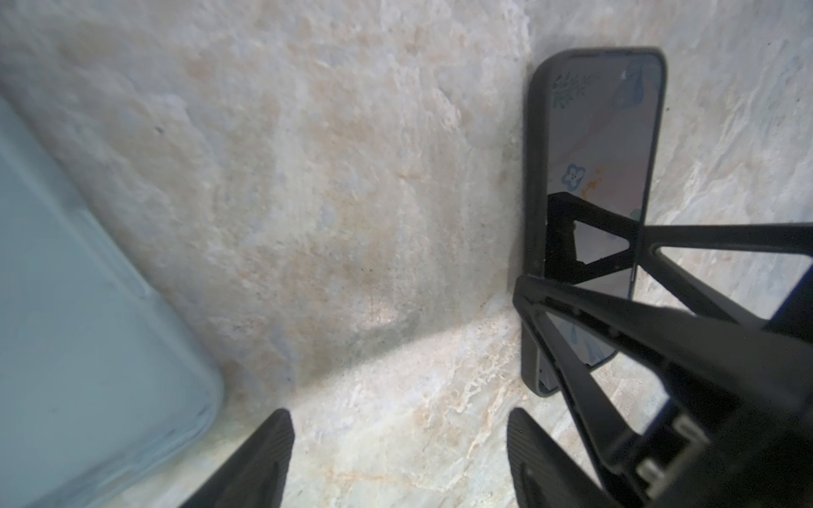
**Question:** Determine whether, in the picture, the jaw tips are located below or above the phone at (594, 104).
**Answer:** below

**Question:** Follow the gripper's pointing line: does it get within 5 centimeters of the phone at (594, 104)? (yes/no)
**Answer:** no

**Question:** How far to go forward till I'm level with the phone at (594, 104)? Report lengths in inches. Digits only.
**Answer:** 2.7

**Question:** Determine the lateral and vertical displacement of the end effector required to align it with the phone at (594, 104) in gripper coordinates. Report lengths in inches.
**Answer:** 3.2 to the right, 3.5 up

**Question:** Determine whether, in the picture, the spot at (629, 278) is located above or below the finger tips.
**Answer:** above

